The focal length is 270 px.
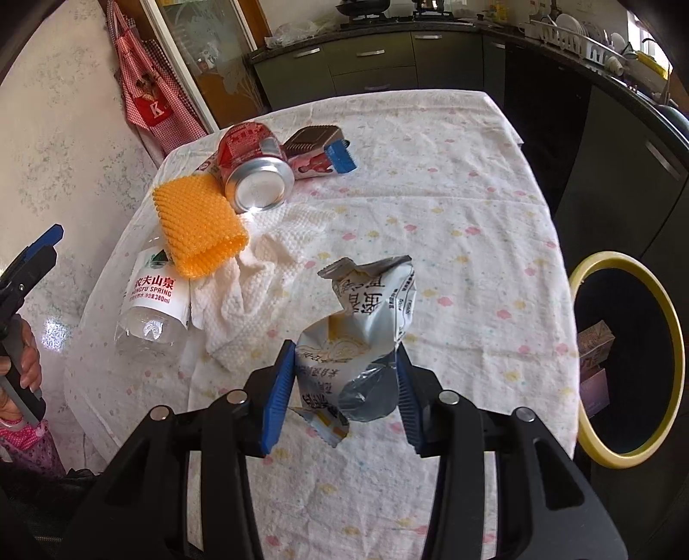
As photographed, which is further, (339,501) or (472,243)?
(472,243)

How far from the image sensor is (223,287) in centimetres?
18.9

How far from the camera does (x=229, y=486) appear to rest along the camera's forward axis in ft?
0.134

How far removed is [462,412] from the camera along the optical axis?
0.214ft

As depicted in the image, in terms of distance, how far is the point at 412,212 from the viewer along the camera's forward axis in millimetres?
205

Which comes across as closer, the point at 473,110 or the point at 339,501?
the point at 339,501

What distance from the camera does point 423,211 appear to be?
0.665 feet

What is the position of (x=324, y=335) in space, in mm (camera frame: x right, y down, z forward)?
(-7, 21, 106)

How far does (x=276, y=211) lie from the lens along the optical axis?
23.7 cm

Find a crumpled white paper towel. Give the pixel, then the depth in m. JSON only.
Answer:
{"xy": [254, 276], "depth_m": 0.193}

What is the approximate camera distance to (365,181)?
0.782 ft

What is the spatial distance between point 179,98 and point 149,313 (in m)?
1.014

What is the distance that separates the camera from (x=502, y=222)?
17.9cm

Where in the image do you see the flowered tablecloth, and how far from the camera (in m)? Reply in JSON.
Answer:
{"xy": [452, 216], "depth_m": 0.194}

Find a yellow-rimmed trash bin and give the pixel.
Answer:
(629,358)

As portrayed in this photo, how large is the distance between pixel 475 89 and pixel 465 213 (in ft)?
4.882

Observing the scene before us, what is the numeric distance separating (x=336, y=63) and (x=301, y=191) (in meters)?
1.326

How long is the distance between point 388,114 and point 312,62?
1.210m

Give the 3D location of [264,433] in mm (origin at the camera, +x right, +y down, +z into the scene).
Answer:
(-21, 41, 62)

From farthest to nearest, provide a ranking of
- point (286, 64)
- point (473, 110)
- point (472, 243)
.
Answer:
point (286, 64), point (473, 110), point (472, 243)
